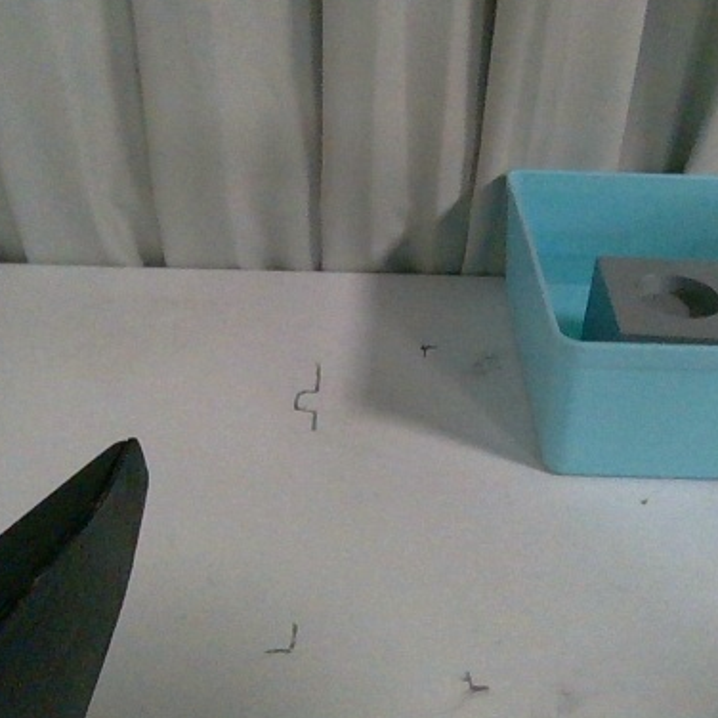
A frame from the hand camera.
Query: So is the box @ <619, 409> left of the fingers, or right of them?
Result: right
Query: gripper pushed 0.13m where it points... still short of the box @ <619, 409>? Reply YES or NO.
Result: YES
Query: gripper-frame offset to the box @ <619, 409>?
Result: right by 0.131m, then down by 0.202m, then forward by 0.257m
